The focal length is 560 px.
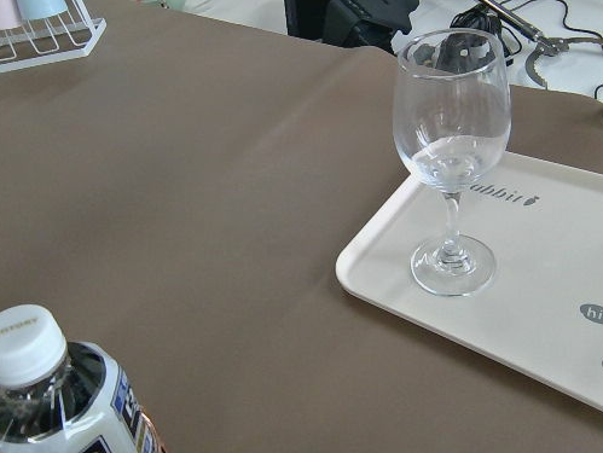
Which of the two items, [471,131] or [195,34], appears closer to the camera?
[471,131]

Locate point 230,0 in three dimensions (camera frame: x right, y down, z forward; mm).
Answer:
(-167, -529, 1310)

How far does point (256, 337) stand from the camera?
0.47 m

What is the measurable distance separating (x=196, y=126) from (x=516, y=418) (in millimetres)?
523

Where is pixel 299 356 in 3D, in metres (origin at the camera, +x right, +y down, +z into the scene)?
(-0.002, 0.104, 0.443)

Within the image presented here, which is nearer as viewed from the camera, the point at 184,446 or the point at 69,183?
the point at 184,446

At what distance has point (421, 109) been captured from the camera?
34.5cm

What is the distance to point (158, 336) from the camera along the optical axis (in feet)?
1.60

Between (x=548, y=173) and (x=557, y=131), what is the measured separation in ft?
0.24

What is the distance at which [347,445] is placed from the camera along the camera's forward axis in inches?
15.10

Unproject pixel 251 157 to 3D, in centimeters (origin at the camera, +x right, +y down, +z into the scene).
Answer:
(-5.8, -8.1, 65.3)

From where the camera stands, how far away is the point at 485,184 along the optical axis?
0.54 meters

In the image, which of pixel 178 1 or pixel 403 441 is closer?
pixel 403 441

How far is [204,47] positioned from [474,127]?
651mm

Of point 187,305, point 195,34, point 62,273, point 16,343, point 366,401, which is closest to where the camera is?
point 16,343

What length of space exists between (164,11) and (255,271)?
0.73 m

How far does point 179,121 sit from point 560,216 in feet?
1.59

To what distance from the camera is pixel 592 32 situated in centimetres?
90.6

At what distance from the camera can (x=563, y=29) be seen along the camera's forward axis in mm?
928

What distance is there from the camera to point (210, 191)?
2.043 feet

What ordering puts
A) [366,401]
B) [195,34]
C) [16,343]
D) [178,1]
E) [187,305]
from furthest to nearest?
[178,1]
[195,34]
[187,305]
[366,401]
[16,343]

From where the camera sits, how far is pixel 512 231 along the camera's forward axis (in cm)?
49.1

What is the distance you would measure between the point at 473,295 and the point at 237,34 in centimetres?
64.0
